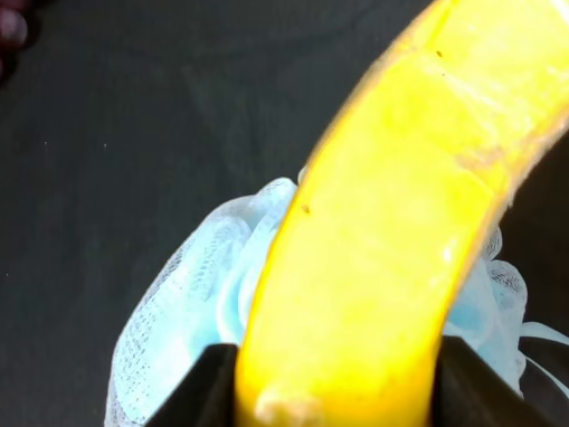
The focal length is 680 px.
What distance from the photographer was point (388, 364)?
89 millimetres

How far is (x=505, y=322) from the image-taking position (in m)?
0.20

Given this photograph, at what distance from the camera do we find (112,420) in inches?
8.47

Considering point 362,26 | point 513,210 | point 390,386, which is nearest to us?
point 390,386

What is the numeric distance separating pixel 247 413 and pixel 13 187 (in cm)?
24.9

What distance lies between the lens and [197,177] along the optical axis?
30.0cm

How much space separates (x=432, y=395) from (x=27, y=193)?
0.25 m

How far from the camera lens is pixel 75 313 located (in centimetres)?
29.5

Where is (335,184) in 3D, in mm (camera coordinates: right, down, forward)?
(7, -4, 91)

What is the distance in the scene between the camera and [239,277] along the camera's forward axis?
0.631ft

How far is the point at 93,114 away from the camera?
12.28 inches

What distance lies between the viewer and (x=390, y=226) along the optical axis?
0.09 m

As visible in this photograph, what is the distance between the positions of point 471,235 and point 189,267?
123mm

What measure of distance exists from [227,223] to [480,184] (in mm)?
123

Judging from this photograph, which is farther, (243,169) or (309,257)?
(243,169)

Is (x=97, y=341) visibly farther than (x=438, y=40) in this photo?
Yes

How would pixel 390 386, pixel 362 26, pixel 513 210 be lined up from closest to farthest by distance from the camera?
pixel 390 386 → pixel 513 210 → pixel 362 26

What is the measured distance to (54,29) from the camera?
0.32 meters

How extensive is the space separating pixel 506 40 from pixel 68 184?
0.25 meters

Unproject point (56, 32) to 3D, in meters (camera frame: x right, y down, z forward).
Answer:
(-0.106, -0.084, 0.323)

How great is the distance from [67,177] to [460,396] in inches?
9.94

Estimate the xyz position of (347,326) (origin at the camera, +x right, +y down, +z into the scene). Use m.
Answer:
(0.008, 0.015, 0.089)

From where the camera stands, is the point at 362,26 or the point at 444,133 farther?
the point at 362,26
